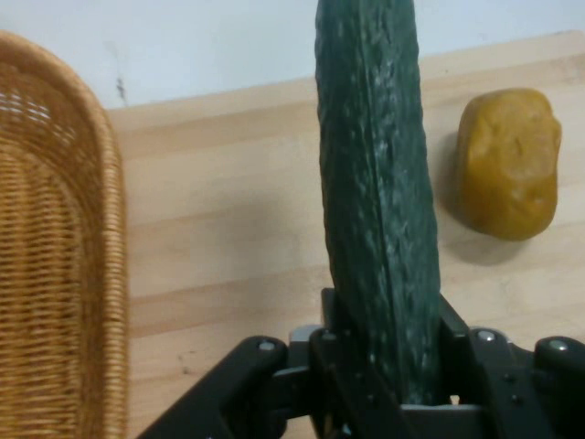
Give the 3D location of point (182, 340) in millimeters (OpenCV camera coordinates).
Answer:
(-63, 70, 317)

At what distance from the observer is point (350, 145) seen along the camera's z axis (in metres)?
0.152

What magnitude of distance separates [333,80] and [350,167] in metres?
0.027

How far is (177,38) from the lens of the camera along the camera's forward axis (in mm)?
400

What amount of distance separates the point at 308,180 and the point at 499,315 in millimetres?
138

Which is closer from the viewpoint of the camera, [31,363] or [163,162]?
[31,363]

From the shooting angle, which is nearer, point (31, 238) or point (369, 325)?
point (369, 325)

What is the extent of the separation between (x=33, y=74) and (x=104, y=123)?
0.078 metres

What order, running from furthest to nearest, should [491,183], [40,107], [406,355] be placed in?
[40,107] → [491,183] → [406,355]

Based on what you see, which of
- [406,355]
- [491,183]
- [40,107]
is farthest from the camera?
[40,107]

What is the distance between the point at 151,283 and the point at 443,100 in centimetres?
22.4

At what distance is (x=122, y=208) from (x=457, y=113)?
224 mm

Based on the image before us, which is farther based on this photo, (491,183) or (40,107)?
(40,107)

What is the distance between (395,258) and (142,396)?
0.214 meters

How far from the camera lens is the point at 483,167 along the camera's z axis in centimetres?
30.0

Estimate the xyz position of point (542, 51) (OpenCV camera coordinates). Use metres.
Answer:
(0.171, -0.115, 0.383)

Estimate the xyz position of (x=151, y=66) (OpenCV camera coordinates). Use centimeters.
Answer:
(-10.0, -10.7, 39.1)

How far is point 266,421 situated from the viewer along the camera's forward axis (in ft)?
0.422

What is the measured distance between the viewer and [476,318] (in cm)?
31.6

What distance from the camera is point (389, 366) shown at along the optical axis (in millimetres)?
139

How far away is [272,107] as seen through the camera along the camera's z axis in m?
0.375

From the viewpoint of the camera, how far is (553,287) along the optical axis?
32.1 centimetres

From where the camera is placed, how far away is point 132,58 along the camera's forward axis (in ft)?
1.293
